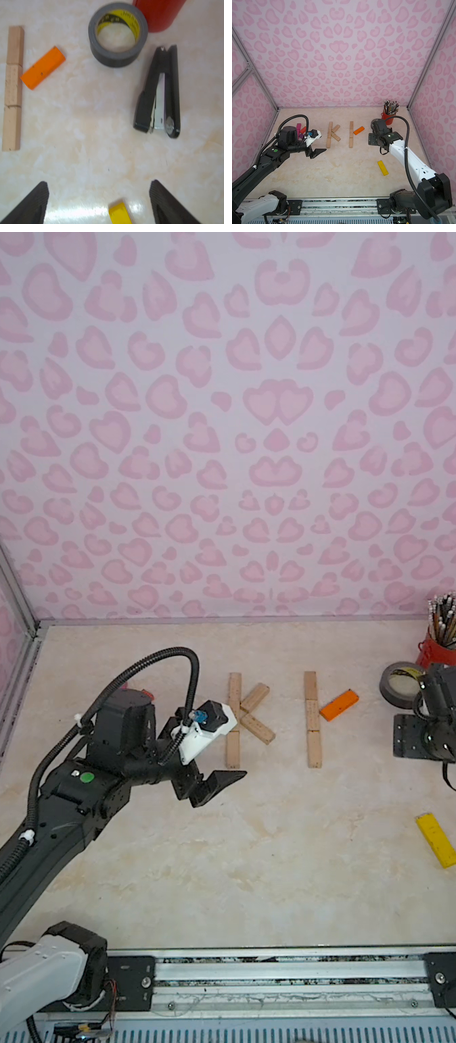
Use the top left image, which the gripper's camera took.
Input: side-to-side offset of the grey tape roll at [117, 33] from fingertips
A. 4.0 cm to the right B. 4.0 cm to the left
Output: A.
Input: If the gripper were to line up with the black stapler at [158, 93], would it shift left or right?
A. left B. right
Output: B.
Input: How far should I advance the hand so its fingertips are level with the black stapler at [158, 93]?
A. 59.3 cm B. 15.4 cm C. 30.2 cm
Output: B.
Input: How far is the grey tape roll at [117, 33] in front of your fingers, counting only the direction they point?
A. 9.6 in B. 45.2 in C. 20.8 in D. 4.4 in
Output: A.
